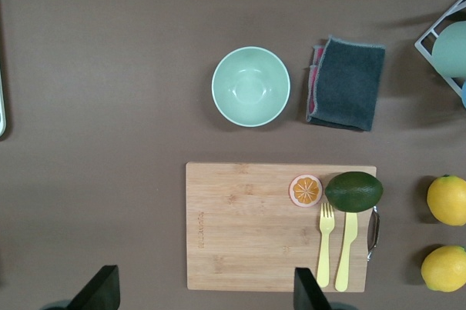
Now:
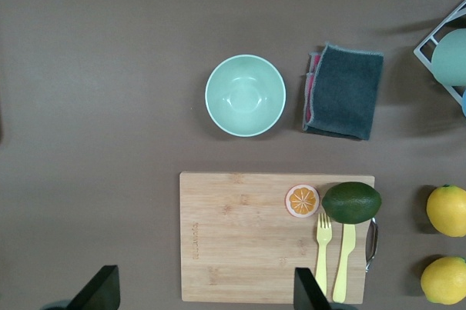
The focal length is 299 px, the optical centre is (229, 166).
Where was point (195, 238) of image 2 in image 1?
[200, 227]
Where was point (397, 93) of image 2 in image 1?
[398, 85]
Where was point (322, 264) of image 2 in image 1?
[325, 253]
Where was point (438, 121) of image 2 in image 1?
[438, 113]
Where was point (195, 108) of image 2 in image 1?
[201, 100]
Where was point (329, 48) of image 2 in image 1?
[332, 41]
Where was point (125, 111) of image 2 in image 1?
[132, 102]
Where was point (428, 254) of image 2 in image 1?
[429, 243]
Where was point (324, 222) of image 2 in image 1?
[327, 212]
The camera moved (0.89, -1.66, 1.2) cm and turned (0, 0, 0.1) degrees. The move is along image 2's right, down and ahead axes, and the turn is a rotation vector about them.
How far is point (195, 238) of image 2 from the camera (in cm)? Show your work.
In image 1: (200, 227)
Lens distortion: small
Corrected for the turn = (200, 227) rotated by (0, 0, -0.1) degrees = (200, 227)
Disparity in y = 227 - 238 = -11 px
Pixels from centre = 227 - 166 = 61 px
Depth = (focal length * move down - pixels from centre * move ahead) / disparity = (299 * (-1.66) - 61 * 1.2) / (-11) = (-496.34 - 73.2) / (-11) = -569.54 / (-11) = 51.8 cm
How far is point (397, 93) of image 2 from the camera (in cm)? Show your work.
In image 1: (398, 85)
Lens distortion: small
Corrected for the turn = (398, 85) rotated by (0, 0, -0.1) degrees = (398, 85)
Disparity in y = 85 - 93 = -8 px, too small to triangulate
Estimated depth ≈ 49.1 cm
